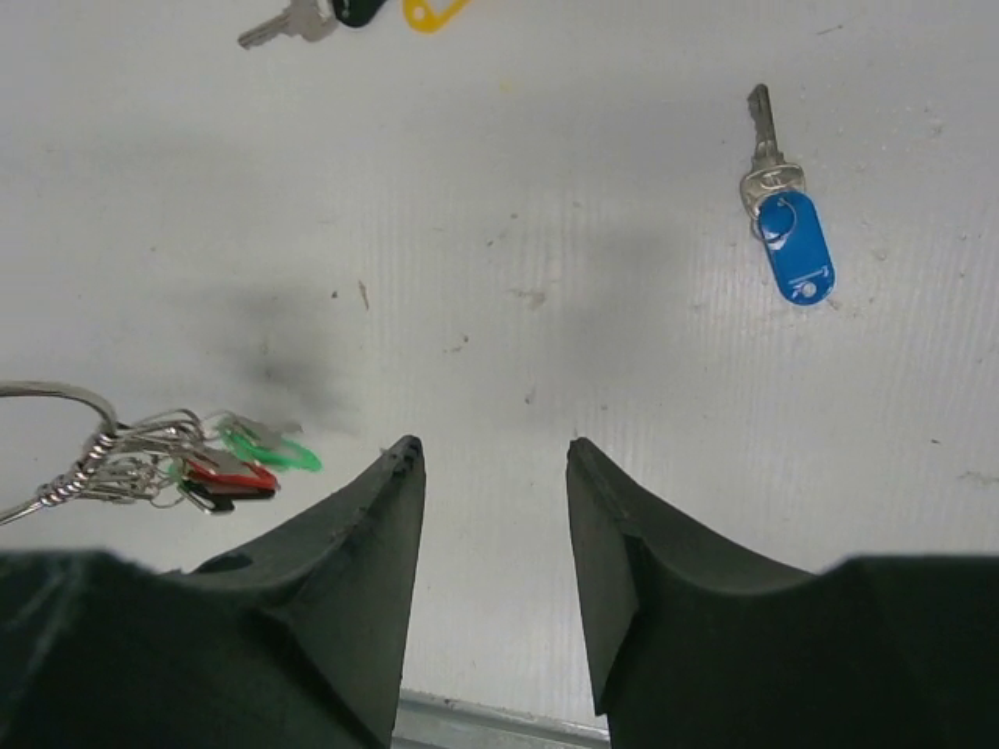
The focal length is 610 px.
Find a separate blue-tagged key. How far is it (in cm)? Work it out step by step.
Position in the image: (785, 219)
Edges: (755, 132), (810, 302)
Apparent size = sqrt((810 - 755)**2 + (302 - 132)**2) = 179 px
Physical size ~ 7.5 cm
Depth = focal length * physical size / apparent size = 610 * 7.5 / 179 = 25.6 cm
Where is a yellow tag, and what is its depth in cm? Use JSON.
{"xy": [425, 24], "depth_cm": 26.9}
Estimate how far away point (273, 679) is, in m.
0.06
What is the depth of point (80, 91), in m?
0.32
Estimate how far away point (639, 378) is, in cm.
28.3
